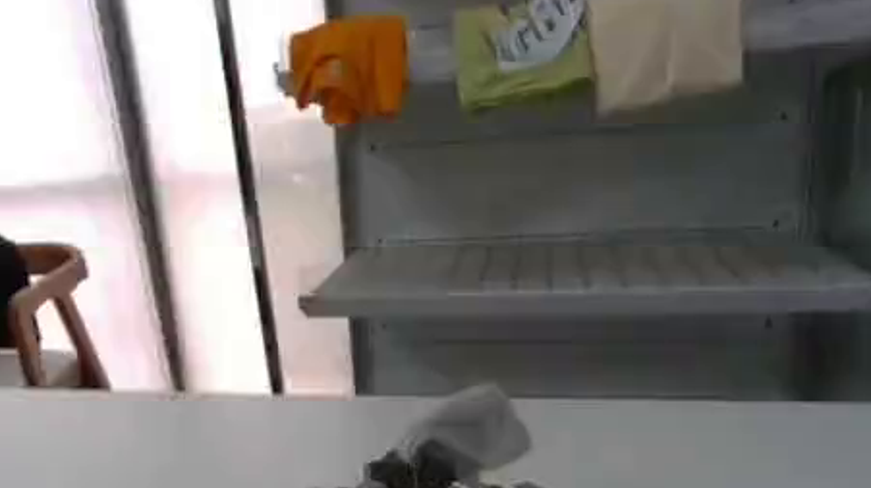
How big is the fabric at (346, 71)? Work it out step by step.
True size ~ 18.1 cm
Endpoints: (293, 75), (406, 67)
Size in the image = sqrt((406 - 293)**2 + (75 - 67)**2) = 113 px
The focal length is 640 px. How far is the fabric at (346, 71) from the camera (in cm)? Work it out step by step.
Distance = focal length * true size / size in the image = 640 * 18.1 / 113 = 102.5 cm
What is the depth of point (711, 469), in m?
0.391
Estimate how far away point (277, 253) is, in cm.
174.9
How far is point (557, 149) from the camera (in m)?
1.289
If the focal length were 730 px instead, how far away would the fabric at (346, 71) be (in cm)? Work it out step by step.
Distance = focal length * true size / size in the image = 730 * 18.1 / 113 = 116.9 cm
